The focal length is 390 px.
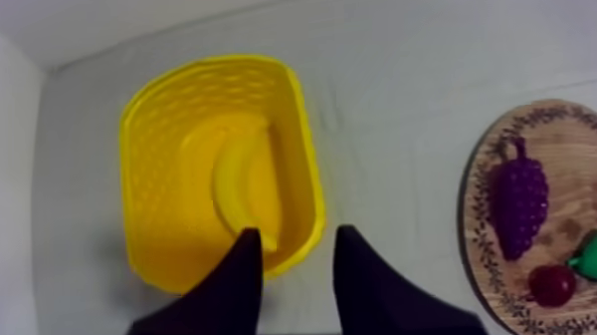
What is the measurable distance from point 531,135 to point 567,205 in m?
0.107

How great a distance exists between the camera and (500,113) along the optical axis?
0.459 meters

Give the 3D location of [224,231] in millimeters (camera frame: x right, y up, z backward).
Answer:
(-88, -76, -449)

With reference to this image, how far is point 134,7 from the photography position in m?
0.477

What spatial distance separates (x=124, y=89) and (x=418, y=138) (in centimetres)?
41.3

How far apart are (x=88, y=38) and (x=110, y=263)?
1.116 ft

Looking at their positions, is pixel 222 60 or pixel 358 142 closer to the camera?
pixel 222 60

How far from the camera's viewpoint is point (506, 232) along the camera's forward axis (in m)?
0.389

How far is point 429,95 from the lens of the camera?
47.4 centimetres

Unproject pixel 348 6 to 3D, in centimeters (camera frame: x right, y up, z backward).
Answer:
(7.3, 23.2, -52.0)

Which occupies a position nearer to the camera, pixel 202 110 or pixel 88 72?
pixel 202 110

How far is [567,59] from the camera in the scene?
0.471 m

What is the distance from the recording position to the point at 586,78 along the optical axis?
0.460 meters

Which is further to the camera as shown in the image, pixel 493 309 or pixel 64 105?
pixel 64 105

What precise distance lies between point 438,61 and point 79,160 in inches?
20.72

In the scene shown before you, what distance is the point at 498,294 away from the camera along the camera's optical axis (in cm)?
38.6

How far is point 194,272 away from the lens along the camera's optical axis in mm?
384
